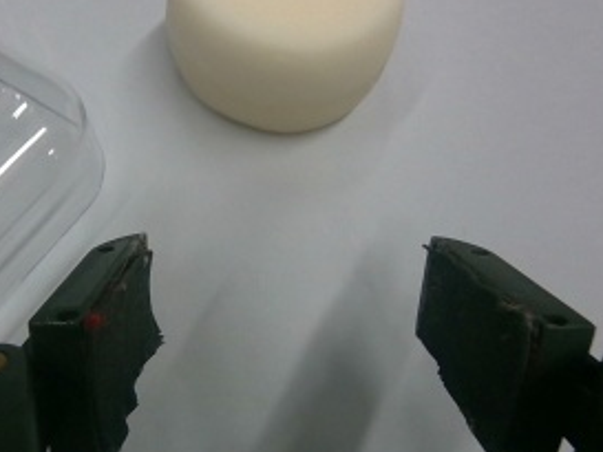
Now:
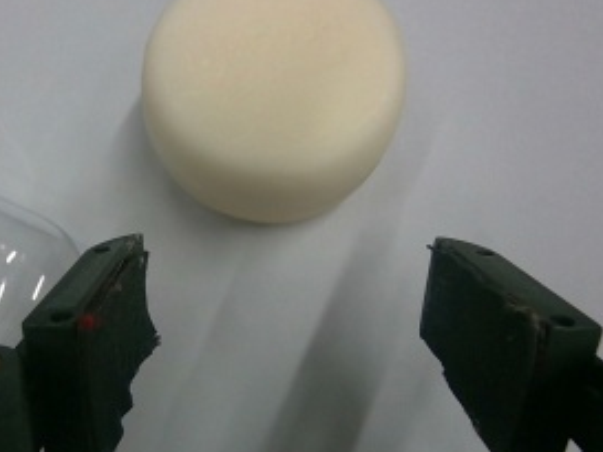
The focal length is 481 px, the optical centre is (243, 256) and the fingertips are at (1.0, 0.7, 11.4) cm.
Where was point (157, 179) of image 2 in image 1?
[171, 84]
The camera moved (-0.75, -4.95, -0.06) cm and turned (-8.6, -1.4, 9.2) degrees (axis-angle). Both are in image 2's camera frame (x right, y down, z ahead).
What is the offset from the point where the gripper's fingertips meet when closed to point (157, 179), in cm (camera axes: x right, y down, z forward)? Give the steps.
Match in image 1: (171, 84)
Lens distortion: small
Without the rotation = (171, 84) rotated by (8.6, 1.4, -9.2) degrees = (144, 13)
Shift in y = 13 - 179 = -166 px
Pixels from centre = 13 - 256 = -243 px
Depth = (focal length × move down - pixels from centre × move ahead) / shift = (481 × (-4.95) - (-243) × (-0.06)) / (-166) = (-2380.95 - 14.58) / (-166) = -2395.53 / (-166) = 14.4 cm
Right of the camera = (x - centre x) × depth / focal length = (157 - 243) × 14.4 / 481 = -2.6 cm
Down from the camera = (y - centre y) × depth / focal length = (179 - 256) × 14.4 / 481 = -2.3 cm
Offset = (right, down, depth) - fingertips = (-2.6, -2.3, 14.4) - (1.0, 0.7, 11.4) = (-3.6, -3.0, 3.0) cm
Between the fingers? no
